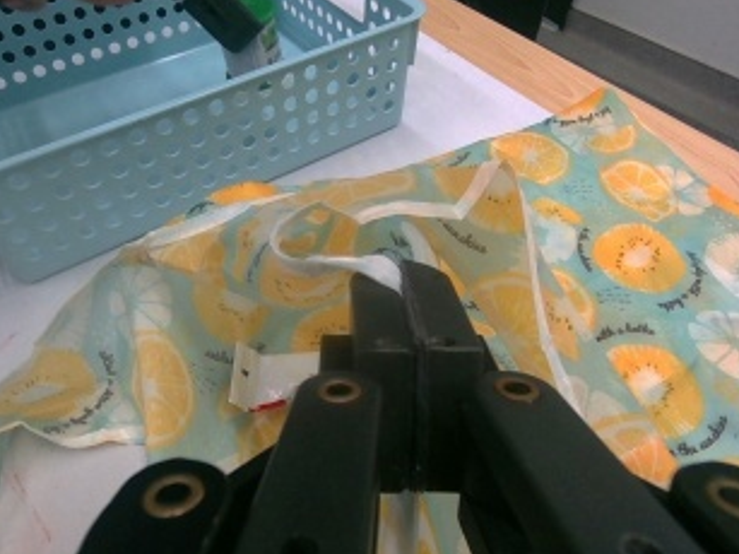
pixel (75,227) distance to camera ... 278 mm
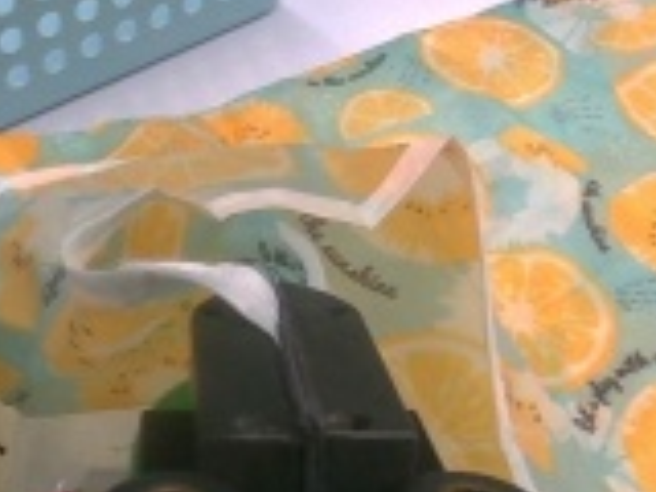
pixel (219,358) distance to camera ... 93 mm
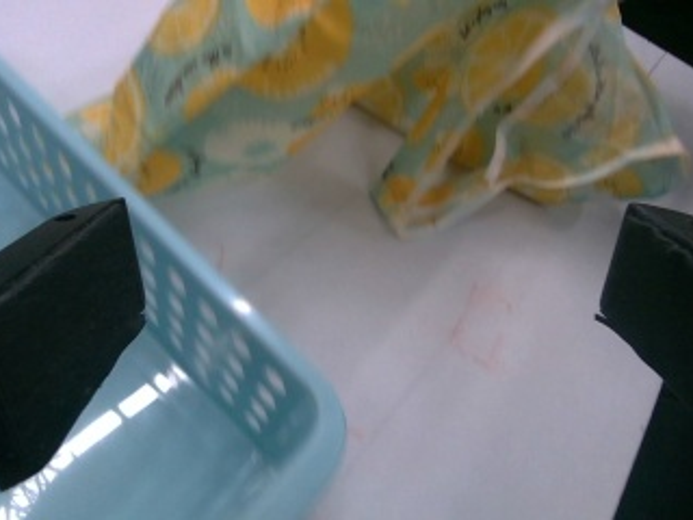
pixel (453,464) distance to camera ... 214 mm
